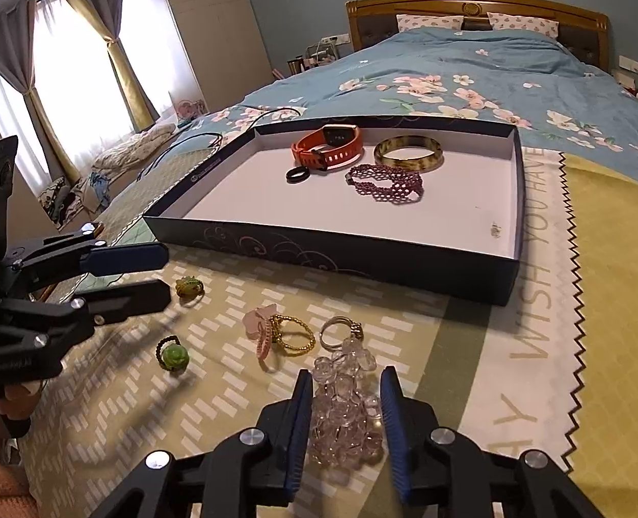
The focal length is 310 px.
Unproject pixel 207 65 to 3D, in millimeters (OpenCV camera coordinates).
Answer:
(-921, -1595, 2084)

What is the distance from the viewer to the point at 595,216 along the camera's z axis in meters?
0.16

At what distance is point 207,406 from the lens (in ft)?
0.45

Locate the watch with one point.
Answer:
(330, 145)

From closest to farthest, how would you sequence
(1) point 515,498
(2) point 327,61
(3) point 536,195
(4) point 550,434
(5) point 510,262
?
(1) point 515,498 < (4) point 550,434 < (5) point 510,262 < (3) point 536,195 < (2) point 327,61

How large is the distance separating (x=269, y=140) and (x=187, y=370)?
0.962ft

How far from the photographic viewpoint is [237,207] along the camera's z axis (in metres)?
0.28

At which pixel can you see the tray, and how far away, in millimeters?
(343, 254), 168 millimeters

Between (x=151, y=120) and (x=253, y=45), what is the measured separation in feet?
3.66

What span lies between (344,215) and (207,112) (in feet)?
8.35

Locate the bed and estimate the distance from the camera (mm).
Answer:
[496,77], 760 mm

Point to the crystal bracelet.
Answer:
(343, 408)

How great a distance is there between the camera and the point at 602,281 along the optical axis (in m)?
0.12

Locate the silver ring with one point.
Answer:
(340, 330)

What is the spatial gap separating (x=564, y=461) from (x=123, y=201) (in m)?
0.56

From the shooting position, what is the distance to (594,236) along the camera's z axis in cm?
14.8

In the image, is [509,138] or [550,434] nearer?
[550,434]

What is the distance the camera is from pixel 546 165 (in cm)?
21.4

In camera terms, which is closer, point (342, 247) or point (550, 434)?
point (550, 434)

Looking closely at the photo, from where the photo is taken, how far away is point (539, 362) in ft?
0.35

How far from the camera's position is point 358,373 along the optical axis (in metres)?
0.13

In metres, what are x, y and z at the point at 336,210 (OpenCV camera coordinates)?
(0.012, -0.036, 0.229)

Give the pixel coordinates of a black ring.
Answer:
(298,174)
